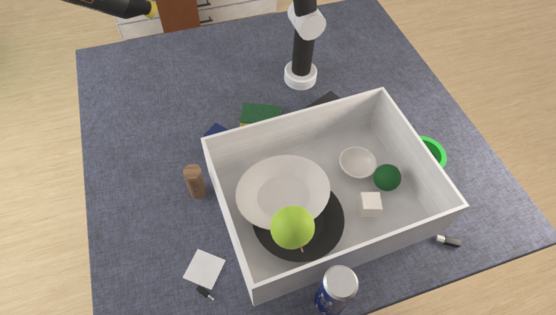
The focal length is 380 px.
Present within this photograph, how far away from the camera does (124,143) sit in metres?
0.856

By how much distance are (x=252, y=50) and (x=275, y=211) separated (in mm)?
508

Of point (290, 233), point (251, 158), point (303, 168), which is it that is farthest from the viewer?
point (251, 158)

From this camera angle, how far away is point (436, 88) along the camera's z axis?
0.978 metres

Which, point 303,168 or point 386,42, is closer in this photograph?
point 303,168

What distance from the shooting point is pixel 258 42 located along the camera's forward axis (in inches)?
41.53

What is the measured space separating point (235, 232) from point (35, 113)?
1.483 meters

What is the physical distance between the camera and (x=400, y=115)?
2.530ft

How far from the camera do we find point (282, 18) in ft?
3.663

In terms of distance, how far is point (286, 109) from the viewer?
925 millimetres

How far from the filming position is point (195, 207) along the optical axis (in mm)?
774

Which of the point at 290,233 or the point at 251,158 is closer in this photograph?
the point at 290,233

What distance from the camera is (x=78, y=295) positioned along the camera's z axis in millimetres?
1254

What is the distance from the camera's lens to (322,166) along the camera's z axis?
834mm

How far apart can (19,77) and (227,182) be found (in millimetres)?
1541

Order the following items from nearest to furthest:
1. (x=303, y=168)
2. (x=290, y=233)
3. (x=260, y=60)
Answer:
1. (x=290, y=233)
2. (x=303, y=168)
3. (x=260, y=60)

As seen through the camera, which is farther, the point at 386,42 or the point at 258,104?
the point at 386,42

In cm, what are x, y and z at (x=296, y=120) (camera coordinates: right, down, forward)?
(3.9, -7.6, 78.2)

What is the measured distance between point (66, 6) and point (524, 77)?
2438mm

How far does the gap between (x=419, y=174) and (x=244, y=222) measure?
0.365m

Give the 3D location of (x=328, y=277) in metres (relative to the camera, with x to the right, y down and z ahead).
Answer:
(0.075, 0.180, 0.571)

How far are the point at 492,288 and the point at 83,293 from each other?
1387 mm

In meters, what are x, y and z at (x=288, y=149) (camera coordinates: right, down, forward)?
(0.023, -0.017, 0.855)
